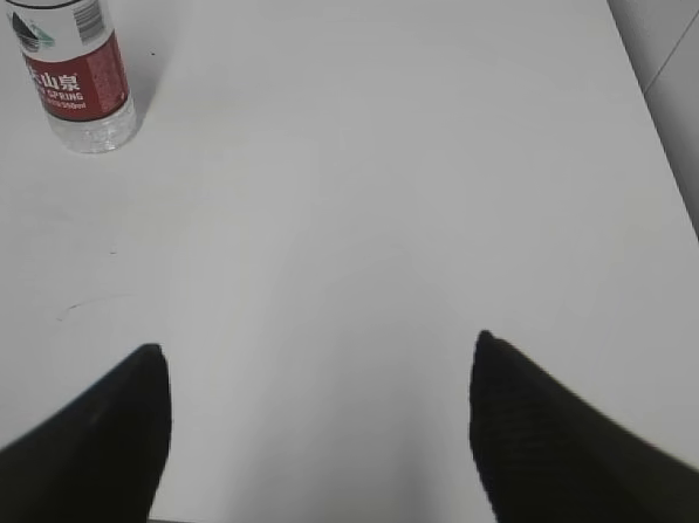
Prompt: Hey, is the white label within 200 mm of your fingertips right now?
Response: no

